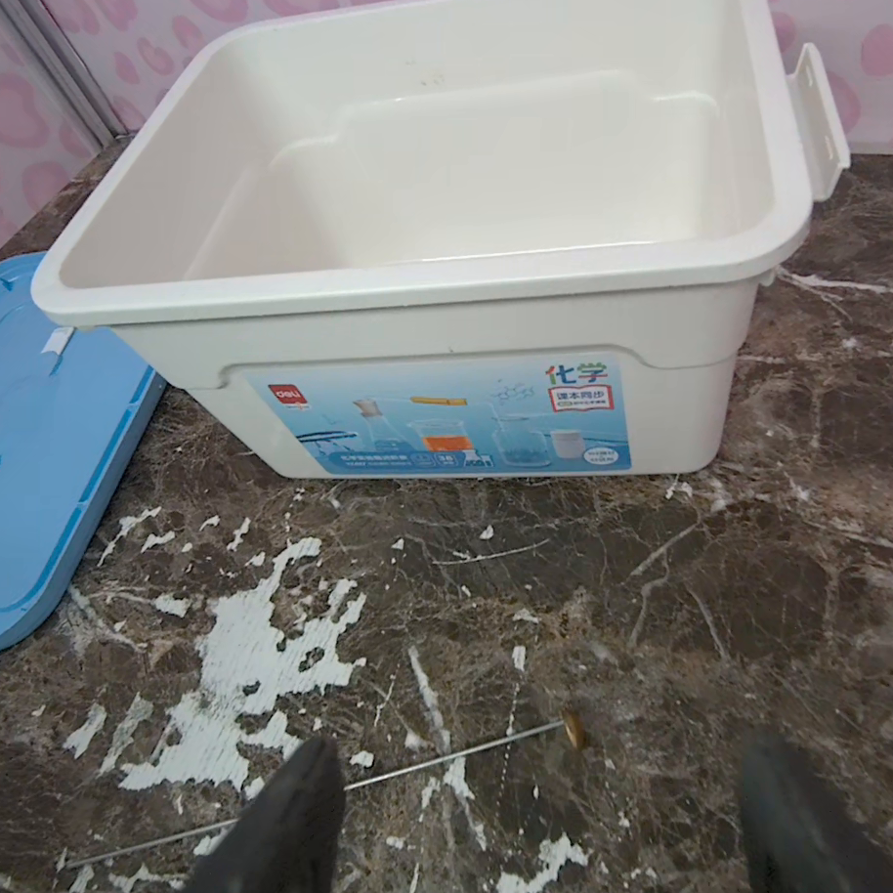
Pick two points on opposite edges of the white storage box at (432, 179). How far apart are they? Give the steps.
True size ~ 26.2 cm
Endpoints: (403, 1), (482, 475)
Apparent size = sqrt((482 - 403)**2 + (475 - 1)**2) = 481 px
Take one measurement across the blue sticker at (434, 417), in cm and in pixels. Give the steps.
True size ~ 17.8 cm
Endpoints: (284, 423), (623, 411)
Apparent size = sqrt((623 - 284)**2 + (423 - 411)**2) = 339 px
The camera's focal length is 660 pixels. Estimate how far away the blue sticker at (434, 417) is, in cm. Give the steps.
Distance from the camera = focal length * true size / apparent size = 660 * 17.8 / 339 = 34.7 cm
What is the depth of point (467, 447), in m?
0.35
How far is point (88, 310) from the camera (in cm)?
26.6
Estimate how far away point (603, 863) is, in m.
0.27
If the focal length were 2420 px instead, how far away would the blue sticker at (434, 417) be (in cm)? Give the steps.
Distance from the camera = focal length * true size / apparent size = 2420 * 17.8 / 339 = 127.1 cm
